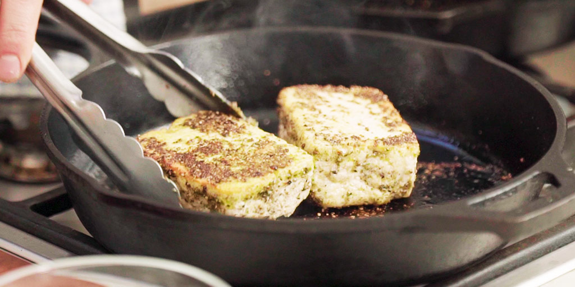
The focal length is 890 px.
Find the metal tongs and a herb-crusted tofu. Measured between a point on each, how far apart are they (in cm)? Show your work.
Metal tongs: at (100, 134), depth ≈ 47.7 cm
Herb-crusted tofu: at (231, 166), depth ≈ 50.8 cm
Offset across the image ≈ 7.0 cm
Depth offset = 50.8 − 47.7 = 3.1 cm
Straight-line distance = √(offset across the image² + depth offset²) = √(7.0² + 3.1²) = 7.7 cm
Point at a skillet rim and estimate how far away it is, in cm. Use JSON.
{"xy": [302, 222], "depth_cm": 41.3}
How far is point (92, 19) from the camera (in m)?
0.565
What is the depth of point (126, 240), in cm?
45.5
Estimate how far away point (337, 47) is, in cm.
69.0
